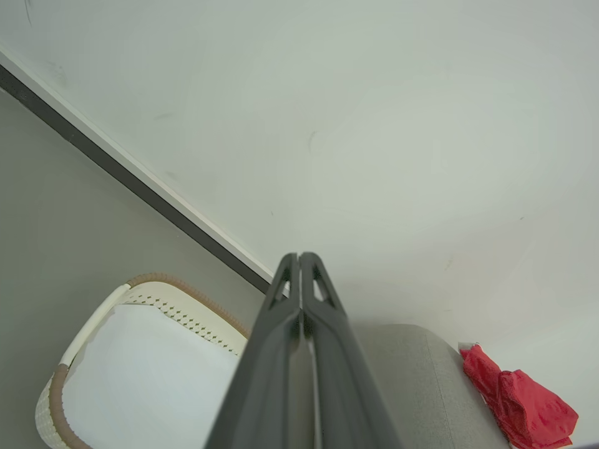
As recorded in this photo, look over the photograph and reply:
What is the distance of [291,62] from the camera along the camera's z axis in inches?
19.64

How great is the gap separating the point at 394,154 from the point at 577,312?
2.228 ft

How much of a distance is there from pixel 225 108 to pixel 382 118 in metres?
0.277

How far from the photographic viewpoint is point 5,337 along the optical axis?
36.7 centimetres

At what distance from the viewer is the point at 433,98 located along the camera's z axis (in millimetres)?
516

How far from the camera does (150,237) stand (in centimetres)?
63.4

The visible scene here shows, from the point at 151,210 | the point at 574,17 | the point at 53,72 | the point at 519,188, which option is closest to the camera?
the point at 574,17

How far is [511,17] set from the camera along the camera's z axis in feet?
1.463

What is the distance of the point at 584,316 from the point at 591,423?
75.6 cm

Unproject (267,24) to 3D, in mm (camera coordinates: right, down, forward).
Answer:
(-48, -307, 471)

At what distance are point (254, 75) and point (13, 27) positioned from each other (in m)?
0.415

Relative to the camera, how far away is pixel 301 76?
1.675 feet

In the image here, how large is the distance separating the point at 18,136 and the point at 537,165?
0.946 m

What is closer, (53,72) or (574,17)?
(574,17)

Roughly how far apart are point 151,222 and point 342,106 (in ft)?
1.513

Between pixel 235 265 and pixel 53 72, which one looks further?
pixel 235 265

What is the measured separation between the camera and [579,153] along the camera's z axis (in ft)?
1.794

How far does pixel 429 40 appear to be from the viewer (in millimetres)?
470

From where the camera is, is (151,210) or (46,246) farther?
(151,210)

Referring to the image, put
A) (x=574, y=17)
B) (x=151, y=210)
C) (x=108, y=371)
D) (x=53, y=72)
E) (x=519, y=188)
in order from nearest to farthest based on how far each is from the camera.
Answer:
1. (x=108, y=371)
2. (x=574, y=17)
3. (x=53, y=72)
4. (x=519, y=188)
5. (x=151, y=210)

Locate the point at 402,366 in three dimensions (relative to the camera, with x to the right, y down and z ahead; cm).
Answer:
(20.7, 28.6, 59.6)

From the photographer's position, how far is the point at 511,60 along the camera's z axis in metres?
0.477

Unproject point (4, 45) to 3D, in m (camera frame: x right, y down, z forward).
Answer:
(-0.513, -0.313, 0.500)
